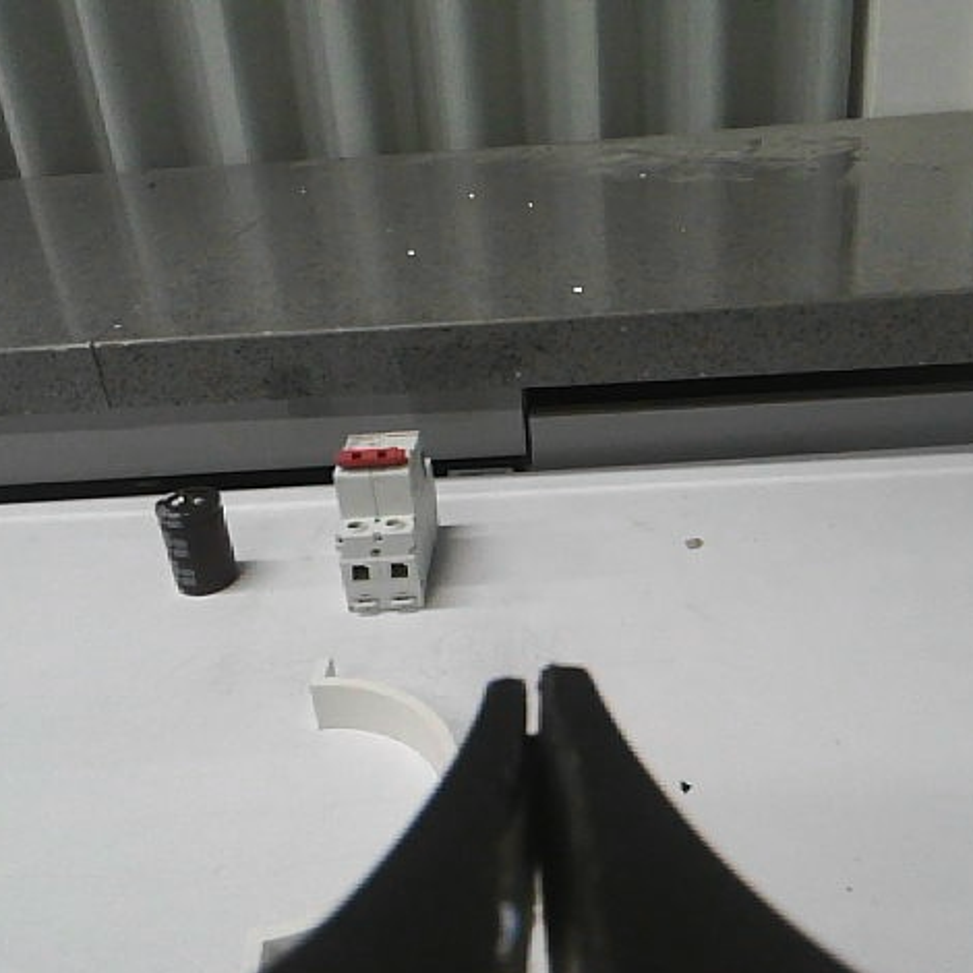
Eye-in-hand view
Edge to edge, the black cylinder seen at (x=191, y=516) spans 2.6 centimeters.
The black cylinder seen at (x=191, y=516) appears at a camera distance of 48.4 centimeters.
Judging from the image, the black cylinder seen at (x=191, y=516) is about 5.2 centimeters long.
